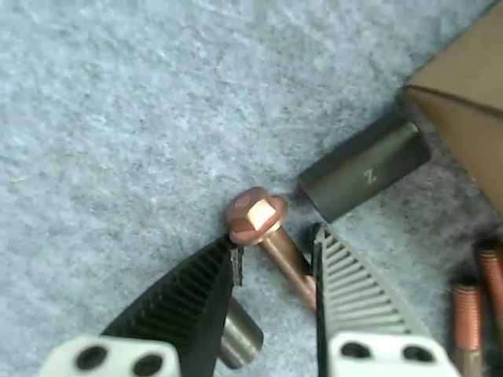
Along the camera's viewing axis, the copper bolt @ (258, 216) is 10.4 cm out.
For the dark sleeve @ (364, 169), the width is 1.8 cm.
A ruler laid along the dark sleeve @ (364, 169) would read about 3.5 cm.
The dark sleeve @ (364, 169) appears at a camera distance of 9.9 cm.
